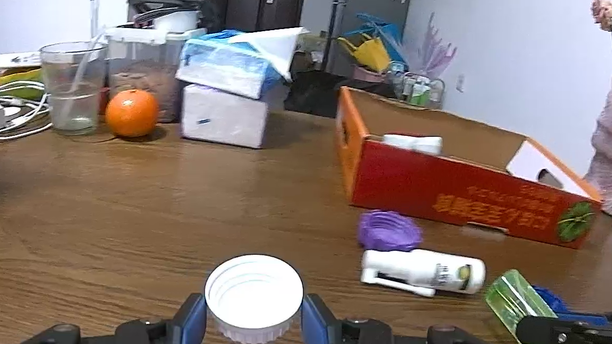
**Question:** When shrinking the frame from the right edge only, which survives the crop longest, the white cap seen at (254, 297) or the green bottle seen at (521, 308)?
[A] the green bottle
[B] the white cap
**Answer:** B

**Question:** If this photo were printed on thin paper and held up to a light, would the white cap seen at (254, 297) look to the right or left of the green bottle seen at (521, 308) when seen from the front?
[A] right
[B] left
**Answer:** B

